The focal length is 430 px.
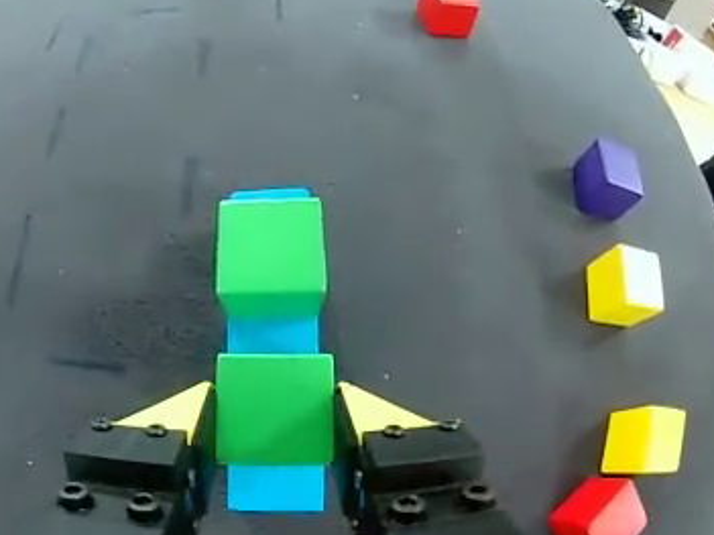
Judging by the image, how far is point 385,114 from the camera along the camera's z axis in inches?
8.73

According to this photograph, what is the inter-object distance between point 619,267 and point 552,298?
0.038 meters

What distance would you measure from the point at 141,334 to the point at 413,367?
0.372 feet

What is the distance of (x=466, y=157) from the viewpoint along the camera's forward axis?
0.220 meters

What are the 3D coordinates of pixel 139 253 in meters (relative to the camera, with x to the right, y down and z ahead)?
(-0.095, -0.005, 0.171)

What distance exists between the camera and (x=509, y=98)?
245 mm

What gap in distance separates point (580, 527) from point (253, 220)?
0.578 feet

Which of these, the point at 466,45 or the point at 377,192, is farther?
the point at 466,45

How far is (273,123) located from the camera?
0.208 metres

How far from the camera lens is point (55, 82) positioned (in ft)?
0.645

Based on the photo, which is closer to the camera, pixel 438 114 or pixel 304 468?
pixel 304 468

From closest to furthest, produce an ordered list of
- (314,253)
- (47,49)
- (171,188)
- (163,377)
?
1. (314,253)
2. (163,377)
3. (171,188)
4. (47,49)

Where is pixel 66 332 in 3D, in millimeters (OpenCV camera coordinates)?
(-122, 31, 151)

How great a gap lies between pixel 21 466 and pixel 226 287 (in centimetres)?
13.1

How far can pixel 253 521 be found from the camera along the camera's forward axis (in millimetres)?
141

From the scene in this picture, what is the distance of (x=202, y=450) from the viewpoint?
8.6 centimetres

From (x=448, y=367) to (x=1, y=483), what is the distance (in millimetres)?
202

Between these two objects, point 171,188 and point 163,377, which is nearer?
point 163,377

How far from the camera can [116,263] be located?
0.547 ft

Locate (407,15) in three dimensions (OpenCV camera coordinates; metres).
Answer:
(0.043, -0.174, 0.263)

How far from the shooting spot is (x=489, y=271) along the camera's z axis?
19.7 centimetres

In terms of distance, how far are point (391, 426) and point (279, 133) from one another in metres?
0.163

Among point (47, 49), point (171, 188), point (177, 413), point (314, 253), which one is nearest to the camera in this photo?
point (177, 413)
